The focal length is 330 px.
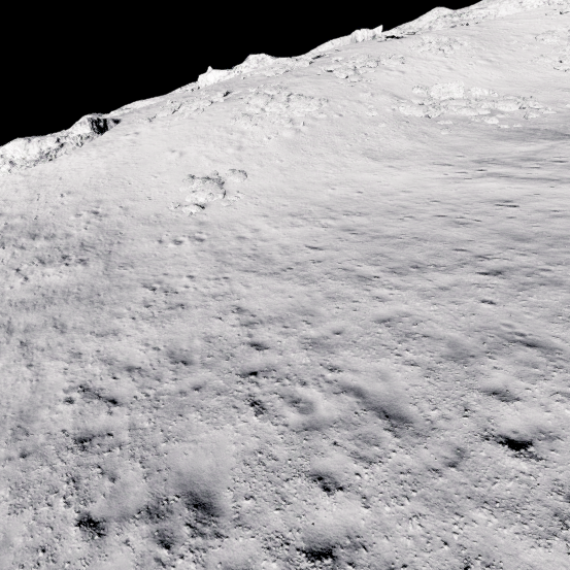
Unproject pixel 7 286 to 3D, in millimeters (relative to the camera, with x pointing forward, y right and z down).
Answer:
(14569, -12776, 21)

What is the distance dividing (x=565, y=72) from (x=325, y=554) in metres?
41.3

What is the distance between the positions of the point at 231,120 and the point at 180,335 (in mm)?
23115

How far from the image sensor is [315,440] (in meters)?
6.97

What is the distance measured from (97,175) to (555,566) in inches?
1176

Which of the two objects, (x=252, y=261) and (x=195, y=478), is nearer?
(x=195, y=478)

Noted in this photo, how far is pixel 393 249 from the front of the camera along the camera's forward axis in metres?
12.9

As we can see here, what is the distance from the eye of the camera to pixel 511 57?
32.6m

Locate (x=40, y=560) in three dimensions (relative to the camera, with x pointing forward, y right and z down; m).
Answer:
(5.77, -4.28, 4.79)

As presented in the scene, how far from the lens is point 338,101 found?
89.2 ft

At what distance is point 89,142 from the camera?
3142 cm

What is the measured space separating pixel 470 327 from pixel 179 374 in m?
7.94

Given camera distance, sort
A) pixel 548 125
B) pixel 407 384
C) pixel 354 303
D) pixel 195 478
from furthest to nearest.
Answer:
pixel 548 125
pixel 354 303
pixel 407 384
pixel 195 478

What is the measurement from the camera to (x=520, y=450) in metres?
6.35

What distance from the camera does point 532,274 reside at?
411 inches

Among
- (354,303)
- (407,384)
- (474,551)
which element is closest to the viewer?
(474,551)

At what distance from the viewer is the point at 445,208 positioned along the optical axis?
49.5 feet

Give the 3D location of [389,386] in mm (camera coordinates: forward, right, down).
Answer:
(7849, 2373, 2307)

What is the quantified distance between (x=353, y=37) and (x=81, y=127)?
38.1m

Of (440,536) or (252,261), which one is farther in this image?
(252,261)

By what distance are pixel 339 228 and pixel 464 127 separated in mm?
15169

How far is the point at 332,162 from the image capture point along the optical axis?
69.8ft

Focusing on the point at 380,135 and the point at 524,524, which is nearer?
the point at 524,524
